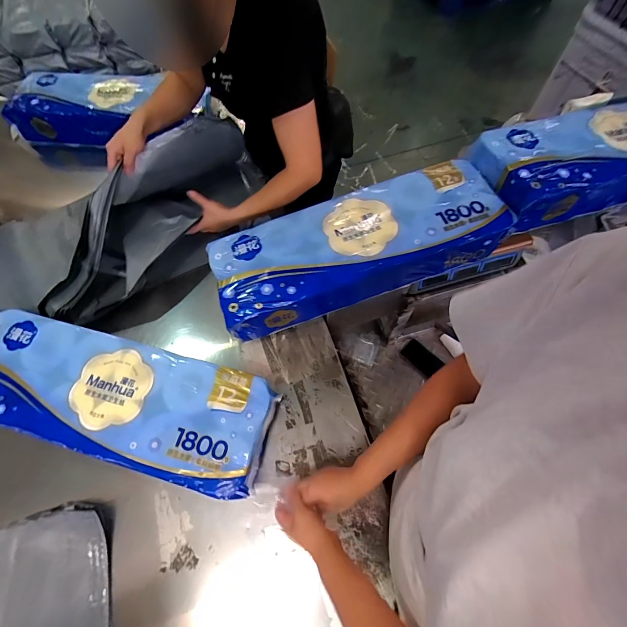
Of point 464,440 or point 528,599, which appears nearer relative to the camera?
point 528,599

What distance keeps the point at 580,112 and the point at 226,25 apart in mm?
818

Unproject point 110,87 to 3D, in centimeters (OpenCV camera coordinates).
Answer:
(-62.5, -69.9, 100.0)

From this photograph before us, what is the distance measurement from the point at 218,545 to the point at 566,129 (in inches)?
44.11

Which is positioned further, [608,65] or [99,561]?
[608,65]

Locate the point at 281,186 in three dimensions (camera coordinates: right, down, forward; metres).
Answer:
(-0.071, -0.284, 0.721)

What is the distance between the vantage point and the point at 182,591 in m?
0.56

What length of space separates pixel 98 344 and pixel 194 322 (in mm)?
245

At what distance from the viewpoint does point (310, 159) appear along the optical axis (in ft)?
2.24

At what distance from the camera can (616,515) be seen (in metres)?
0.18

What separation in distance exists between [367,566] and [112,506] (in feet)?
1.60

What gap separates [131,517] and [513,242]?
100.0cm

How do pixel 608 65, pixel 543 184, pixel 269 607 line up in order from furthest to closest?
pixel 608 65
pixel 543 184
pixel 269 607

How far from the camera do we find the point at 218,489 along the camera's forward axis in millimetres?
537

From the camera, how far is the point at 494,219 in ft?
2.14

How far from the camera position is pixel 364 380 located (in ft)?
3.35

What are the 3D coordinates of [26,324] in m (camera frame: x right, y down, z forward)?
(-0.589, 0.022, 0.665)

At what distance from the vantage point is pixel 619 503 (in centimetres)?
17.7

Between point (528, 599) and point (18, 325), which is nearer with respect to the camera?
point (528, 599)

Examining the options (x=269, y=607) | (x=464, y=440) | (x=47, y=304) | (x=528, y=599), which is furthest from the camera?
(x=47, y=304)

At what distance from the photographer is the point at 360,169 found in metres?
2.27

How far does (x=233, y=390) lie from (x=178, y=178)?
0.57 meters

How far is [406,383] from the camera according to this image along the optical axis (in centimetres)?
100.6
